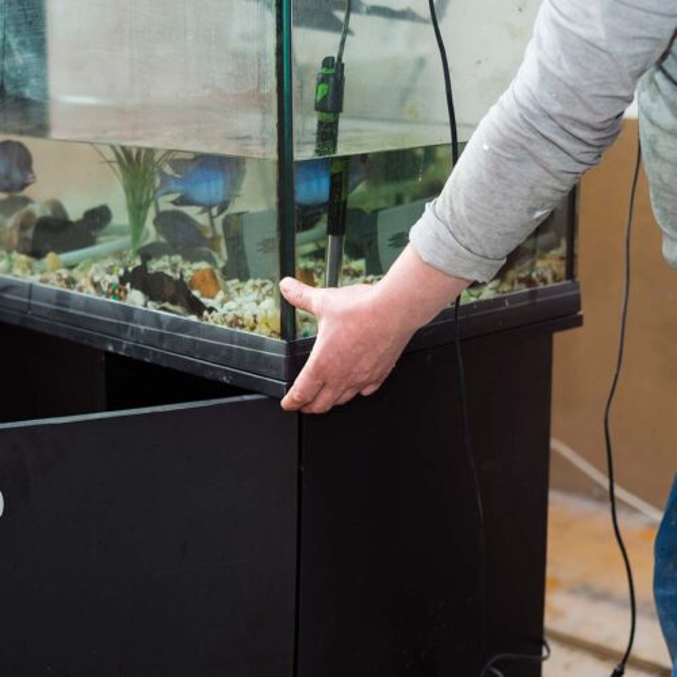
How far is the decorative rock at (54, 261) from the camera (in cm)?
183.6
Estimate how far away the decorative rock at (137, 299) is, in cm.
170.8
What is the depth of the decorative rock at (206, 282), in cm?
164.3
